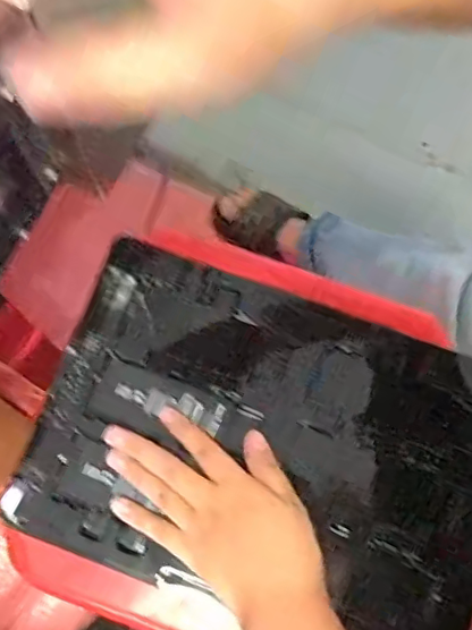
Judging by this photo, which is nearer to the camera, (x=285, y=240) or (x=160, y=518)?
(x=160, y=518)

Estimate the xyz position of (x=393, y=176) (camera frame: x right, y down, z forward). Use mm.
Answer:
(260, -228, 1098)

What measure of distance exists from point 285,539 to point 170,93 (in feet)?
0.95

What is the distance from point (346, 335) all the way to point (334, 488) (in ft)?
0.37

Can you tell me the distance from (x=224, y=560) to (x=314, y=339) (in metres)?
0.18

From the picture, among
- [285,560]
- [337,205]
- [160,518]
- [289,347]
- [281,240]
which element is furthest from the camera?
[337,205]

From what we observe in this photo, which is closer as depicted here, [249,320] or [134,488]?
[134,488]

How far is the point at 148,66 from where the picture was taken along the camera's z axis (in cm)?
19.0

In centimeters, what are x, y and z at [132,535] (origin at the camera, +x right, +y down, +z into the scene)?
(-7.2, 15.4, 43.9)

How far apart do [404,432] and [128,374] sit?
0.21m

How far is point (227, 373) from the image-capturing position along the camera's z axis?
0.48 m

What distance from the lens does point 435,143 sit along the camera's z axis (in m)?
1.06

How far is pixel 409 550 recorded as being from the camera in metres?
0.44

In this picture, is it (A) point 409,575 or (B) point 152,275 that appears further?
(B) point 152,275

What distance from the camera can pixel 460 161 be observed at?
3.510ft

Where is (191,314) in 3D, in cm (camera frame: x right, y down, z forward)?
(-3.4, 0.0, 48.7)

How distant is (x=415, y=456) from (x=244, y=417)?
12.8cm

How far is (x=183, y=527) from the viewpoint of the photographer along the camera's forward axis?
0.42 metres

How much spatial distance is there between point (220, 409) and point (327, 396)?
0.264 feet

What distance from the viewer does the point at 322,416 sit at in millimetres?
476

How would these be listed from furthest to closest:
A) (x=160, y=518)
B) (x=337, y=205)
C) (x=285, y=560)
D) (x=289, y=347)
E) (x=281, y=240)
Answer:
1. (x=337, y=205)
2. (x=281, y=240)
3. (x=289, y=347)
4. (x=160, y=518)
5. (x=285, y=560)

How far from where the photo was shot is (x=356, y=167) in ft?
3.60

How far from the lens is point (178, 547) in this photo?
16.56 inches
